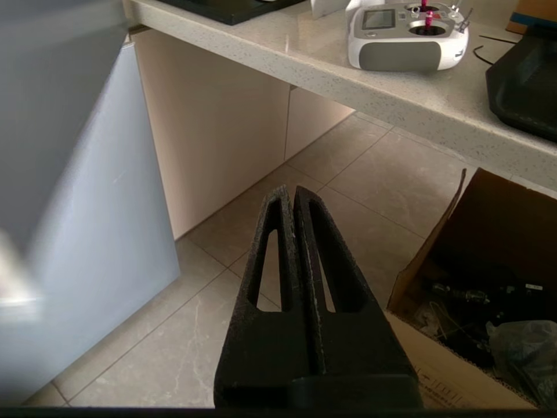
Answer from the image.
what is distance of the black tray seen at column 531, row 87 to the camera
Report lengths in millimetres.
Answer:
That's 515 millimetres.
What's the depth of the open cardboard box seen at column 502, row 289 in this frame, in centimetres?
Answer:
113.5 centimetres from the camera.
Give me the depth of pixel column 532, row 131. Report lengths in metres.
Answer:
Its depth is about 0.437 metres.
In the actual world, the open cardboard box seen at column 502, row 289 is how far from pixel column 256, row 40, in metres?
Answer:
approx 1.014 metres
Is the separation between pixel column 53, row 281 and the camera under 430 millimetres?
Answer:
no
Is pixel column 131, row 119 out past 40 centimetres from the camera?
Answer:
yes
